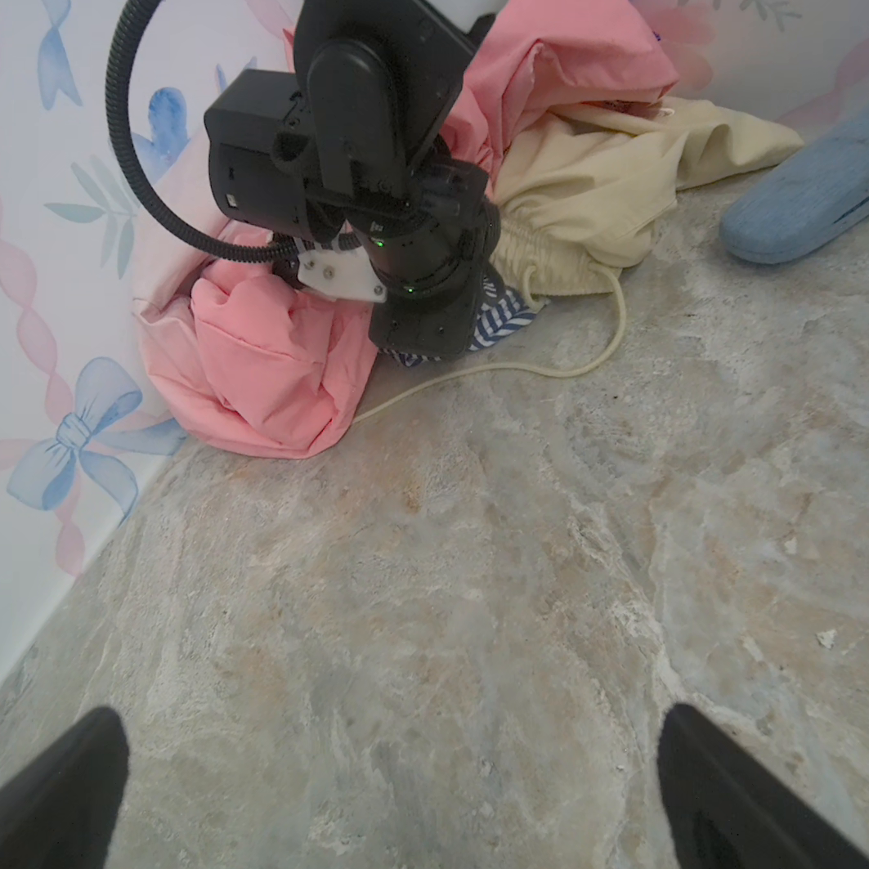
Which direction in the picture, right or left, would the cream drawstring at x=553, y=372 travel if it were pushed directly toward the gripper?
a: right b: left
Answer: b: left
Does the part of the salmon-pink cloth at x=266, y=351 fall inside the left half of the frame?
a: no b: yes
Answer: b: yes
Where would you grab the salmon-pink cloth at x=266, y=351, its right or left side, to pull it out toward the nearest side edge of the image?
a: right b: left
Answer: b: left
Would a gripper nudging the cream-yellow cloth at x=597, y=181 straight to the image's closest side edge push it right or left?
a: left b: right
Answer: b: right
